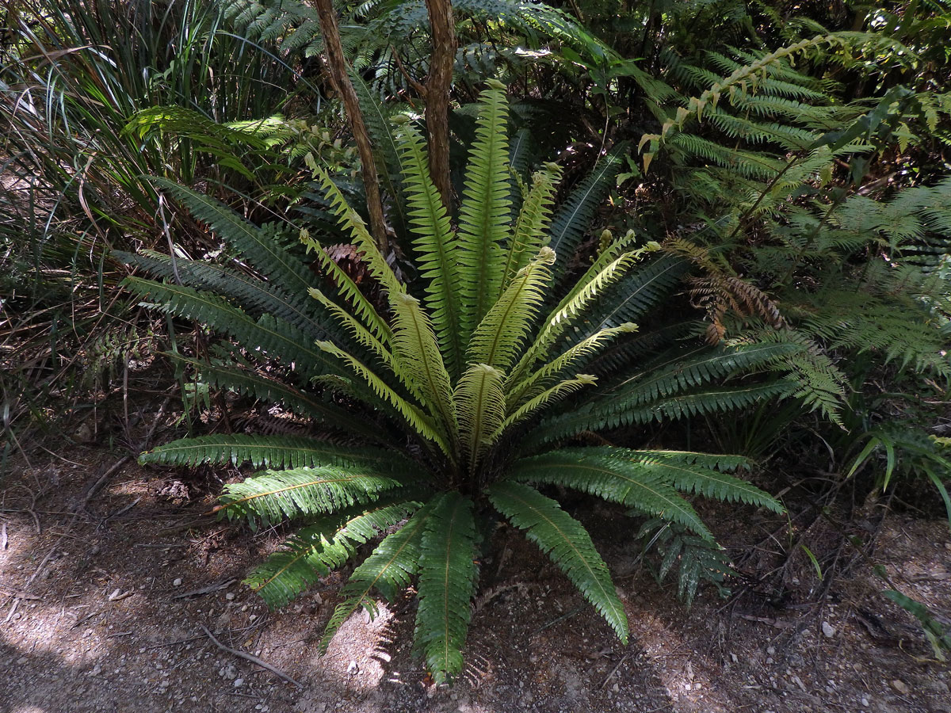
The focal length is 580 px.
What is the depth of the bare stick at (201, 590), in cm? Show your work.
Edge pixels: (173, 598), (236, 579)
Actual size ≈ 20.2 cm
Apparent size = √((236 − 173)² + (598 − 579)²) = 66 px
Distance from the camera = focal length × actual size ÷ apparent size = 580 × 20.2 ÷ 66 = 177.5 cm
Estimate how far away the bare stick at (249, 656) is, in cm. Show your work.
Edge pixels: (200, 628), (302, 687)
Actual size ≈ 32.2 cm
Apparent size = √((302 − 200)² + (687 − 628)²) = 118 px
Distance from the camera = focal length × actual size ÷ apparent size = 580 × 32.2 ÷ 118 = 158.3 cm
